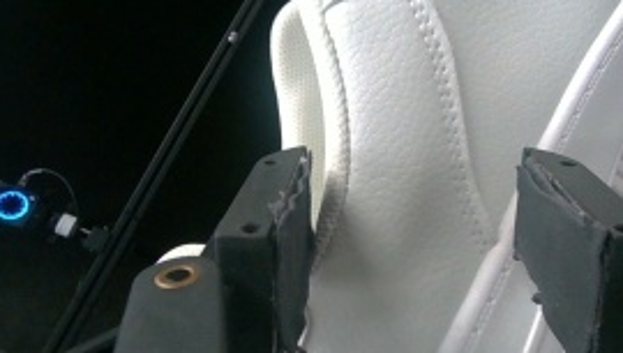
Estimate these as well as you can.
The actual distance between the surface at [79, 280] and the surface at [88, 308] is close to 0.06 m.
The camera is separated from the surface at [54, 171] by 1.09 m.
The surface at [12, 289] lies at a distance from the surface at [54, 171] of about 0.24 m.
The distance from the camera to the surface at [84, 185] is 1.11 m.
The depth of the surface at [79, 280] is 1.11 m.
